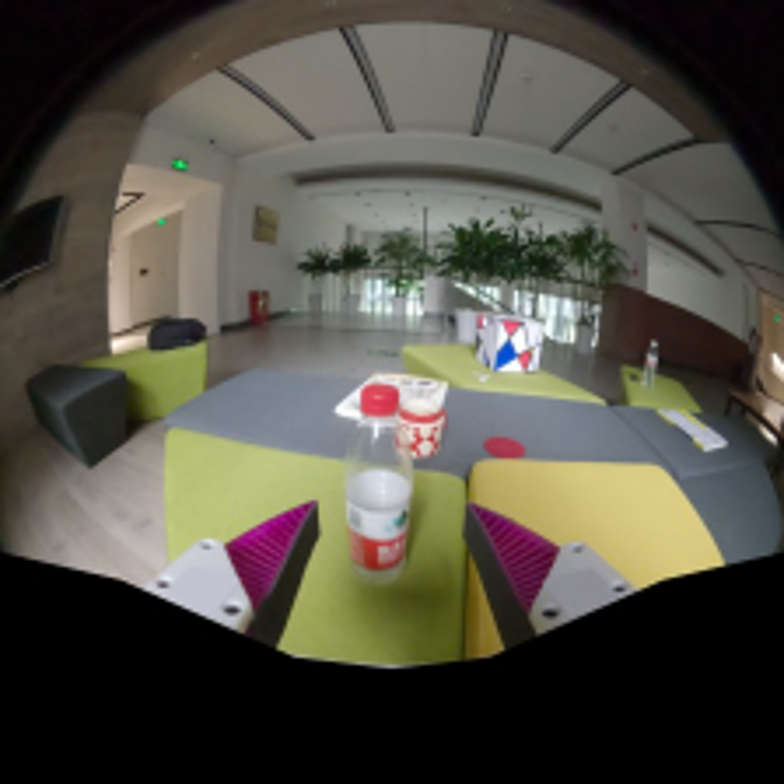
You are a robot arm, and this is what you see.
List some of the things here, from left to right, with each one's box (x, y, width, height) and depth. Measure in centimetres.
- black bag: [147, 318, 59, 32]; 138.2 cm
- red fire extinguisher box: [248, 290, 22, 36]; 480.4 cm
- green potted plant: [298, 245, 38, 67]; 602.3 cm
- green potted plant: [332, 242, 39, 70]; 583.4 cm
- white paper: [336, 374, 112, 46]; 89.3 cm
- plastic water bottle: [346, 385, 67, 199]; 25.0 cm
- red round lid: [360, 385, 39, 31]; 23.7 cm
- green potted plant: [374, 228, 56, 87]; 592.6 cm
- red white paper cup: [399, 399, 49, 59]; 54.2 cm
- green potted plant: [438, 217, 73, 126]; 346.9 cm
- red round lid: [483, 438, 42, 20]; 60.8 cm
- green potted plant: [494, 206, 38, 95]; 358.7 cm
- green potted plant: [522, 224, 45, 94]; 351.0 cm
- green potted plant: [560, 224, 66, 130]; 331.6 cm

